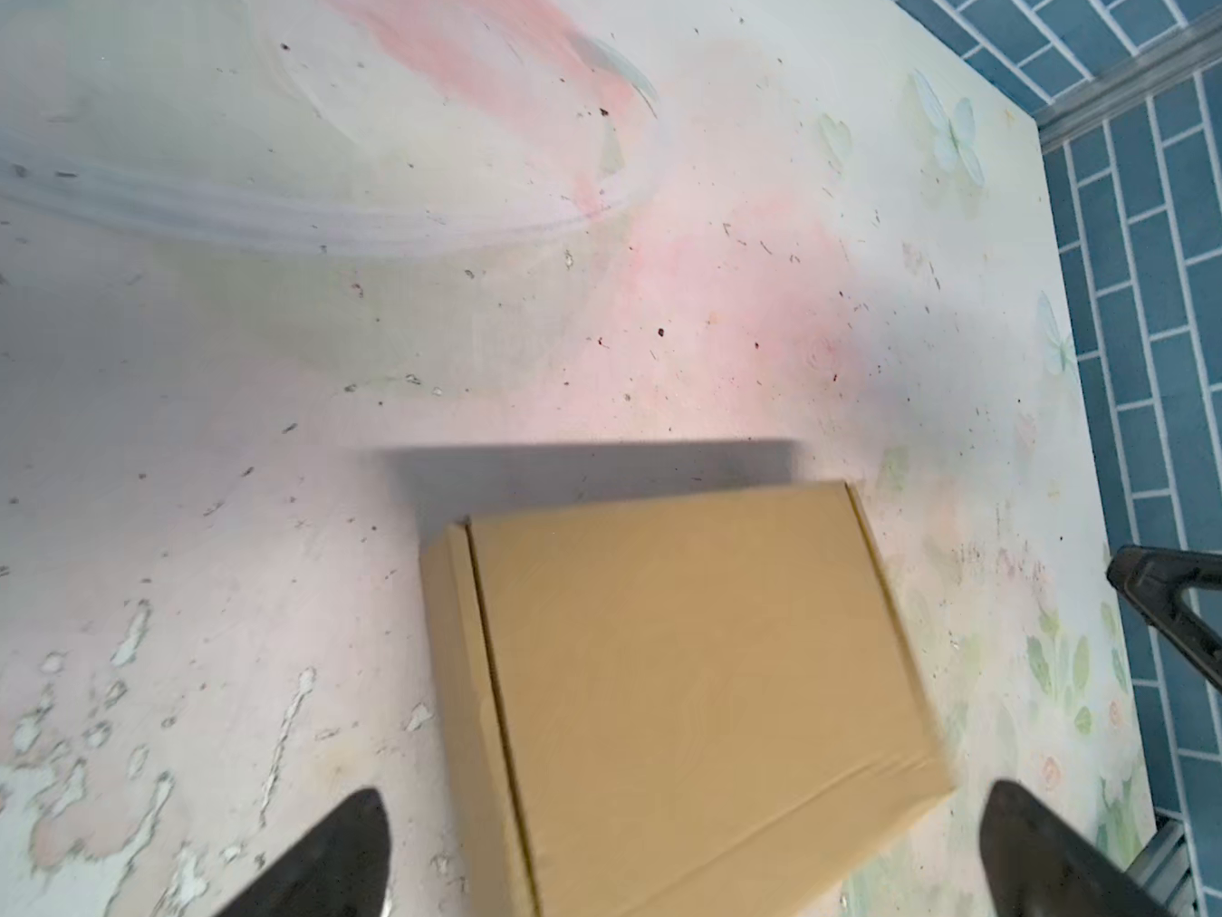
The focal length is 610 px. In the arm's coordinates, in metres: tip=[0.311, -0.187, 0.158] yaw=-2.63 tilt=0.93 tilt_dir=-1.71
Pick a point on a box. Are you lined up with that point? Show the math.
Box: at (695, 754)
Spot straight below the gripper: (394, 703)
Error right in the picture ≈ 0.084 m
Error up in the picture ≈ -0.017 m
Picture right, in the arm's axes = (cos(yaw), sin(yaw)) = (cos(-2.63), sin(-2.63)) = (-0.872, -0.490)
Picture up, in the arm's axes = (-sin(yaw), cos(yaw)) = (0.490, -0.872)
Move = error right × picture right + error up × picture up = 0.084 × (-0.872, -0.490) + (-0.017) × (0.490, -0.872) = (-0.082, -0.026) m
New position = tip + move = (0.311, -0.187) + (-0.082, -0.026) = (0.229, -0.213) m
Length of the move = √((-0.082)² + (-0.026)²) = 0.086 m
Lined up (within 0.02 m)? 0.086 ≥ 0.02, so no
